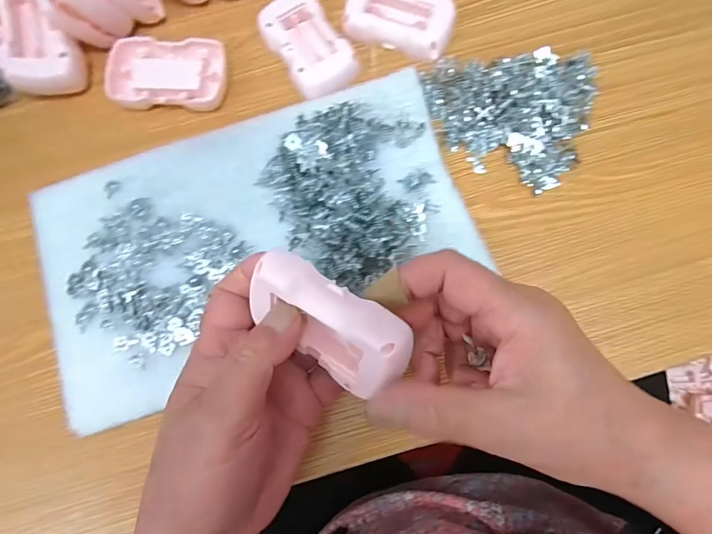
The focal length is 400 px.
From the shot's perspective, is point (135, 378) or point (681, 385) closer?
point (135, 378)

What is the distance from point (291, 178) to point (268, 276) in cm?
12.4

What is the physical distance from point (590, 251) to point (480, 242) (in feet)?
0.28

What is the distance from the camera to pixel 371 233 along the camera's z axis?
275 mm

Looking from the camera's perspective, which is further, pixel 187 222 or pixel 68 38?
pixel 68 38

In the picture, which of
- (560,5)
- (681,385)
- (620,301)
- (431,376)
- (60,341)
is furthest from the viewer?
(681,385)

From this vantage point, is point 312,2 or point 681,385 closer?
point 312,2

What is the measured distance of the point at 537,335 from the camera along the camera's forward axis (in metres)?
0.16

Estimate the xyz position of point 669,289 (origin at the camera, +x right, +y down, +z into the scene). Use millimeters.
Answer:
(228, 16, 271)

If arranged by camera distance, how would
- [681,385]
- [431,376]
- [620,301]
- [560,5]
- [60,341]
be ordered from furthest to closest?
1. [681,385]
2. [560,5]
3. [60,341]
4. [620,301]
5. [431,376]

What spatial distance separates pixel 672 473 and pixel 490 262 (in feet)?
0.53

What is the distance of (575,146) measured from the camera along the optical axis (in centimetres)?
30.0

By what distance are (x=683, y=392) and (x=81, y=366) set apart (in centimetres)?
102.1

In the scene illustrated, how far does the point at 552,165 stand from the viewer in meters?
0.30

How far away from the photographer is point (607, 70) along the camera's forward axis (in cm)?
31.2

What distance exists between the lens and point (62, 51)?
0.34 m

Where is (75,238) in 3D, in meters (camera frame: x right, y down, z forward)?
(-0.202, -0.019, 0.316)

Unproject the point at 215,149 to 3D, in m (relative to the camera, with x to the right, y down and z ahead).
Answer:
(-0.106, -0.089, 0.327)

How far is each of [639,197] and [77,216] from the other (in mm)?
419

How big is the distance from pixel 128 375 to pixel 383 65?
30.0cm

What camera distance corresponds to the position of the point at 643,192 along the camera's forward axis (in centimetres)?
29.0

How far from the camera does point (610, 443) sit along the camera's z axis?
5.88 inches

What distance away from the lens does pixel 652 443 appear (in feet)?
0.50
